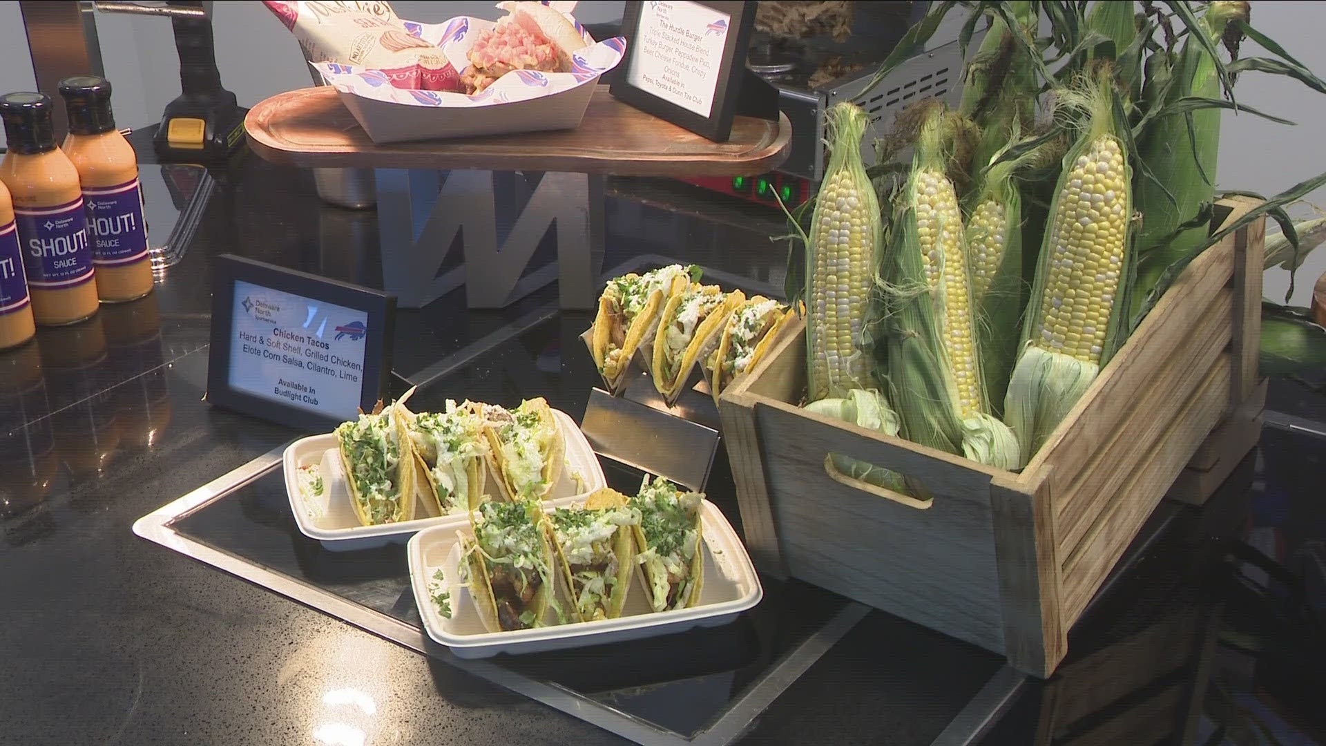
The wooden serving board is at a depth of 1.6m.
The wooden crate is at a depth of 1.2m.
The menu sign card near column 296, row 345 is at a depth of 1.5m.
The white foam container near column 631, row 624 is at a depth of 1.3m.
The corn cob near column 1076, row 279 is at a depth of 1.3m.
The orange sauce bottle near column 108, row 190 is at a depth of 1.7m.
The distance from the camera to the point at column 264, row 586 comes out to 1.3m.
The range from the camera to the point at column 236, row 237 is 1.9m.
